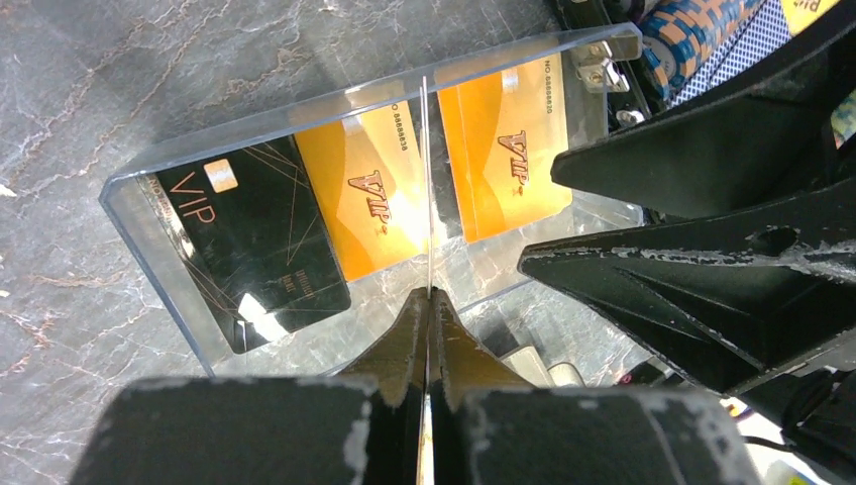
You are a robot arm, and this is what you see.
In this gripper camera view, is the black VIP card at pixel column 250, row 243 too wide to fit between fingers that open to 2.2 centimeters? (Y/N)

Y

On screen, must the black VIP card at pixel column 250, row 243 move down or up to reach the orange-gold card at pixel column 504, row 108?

up

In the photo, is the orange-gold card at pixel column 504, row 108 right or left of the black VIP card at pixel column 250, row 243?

right

